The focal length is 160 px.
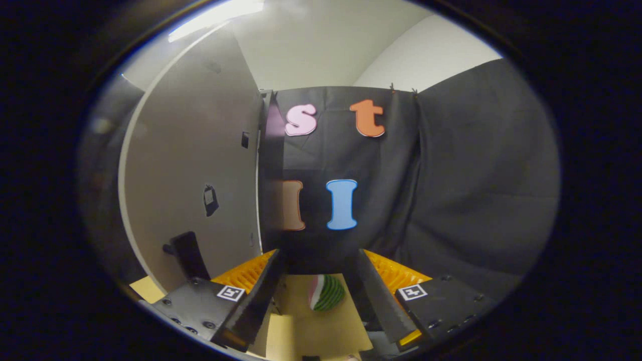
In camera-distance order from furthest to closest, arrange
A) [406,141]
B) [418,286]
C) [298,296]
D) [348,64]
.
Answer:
[348,64], [406,141], [298,296], [418,286]

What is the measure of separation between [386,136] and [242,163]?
0.681 metres

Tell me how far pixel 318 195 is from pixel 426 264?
0.656 meters

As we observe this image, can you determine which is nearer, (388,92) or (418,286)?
(418,286)

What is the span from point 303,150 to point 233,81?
58.2 centimetres

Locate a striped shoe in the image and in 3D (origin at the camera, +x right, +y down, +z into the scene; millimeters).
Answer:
(327, 292), at (10, 494, 540)

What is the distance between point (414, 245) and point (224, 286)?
842mm

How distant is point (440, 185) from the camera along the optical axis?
0.584 m

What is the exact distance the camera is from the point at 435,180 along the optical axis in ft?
2.020

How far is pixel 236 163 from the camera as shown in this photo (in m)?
0.257

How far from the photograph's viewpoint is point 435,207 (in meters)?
0.600

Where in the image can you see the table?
[305, 331]

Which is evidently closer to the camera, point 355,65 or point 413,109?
point 413,109

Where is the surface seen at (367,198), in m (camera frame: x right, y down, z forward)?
(0.201, 0.061, 0.754)

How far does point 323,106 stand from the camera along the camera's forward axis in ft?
2.468

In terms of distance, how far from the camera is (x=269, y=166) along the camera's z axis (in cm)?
42.5

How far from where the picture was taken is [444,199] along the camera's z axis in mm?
555

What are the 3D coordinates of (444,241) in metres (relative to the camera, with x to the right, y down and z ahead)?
(0.506, 0.267, 0.523)

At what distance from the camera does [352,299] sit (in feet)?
1.909

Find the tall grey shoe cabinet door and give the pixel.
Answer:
[192,165]
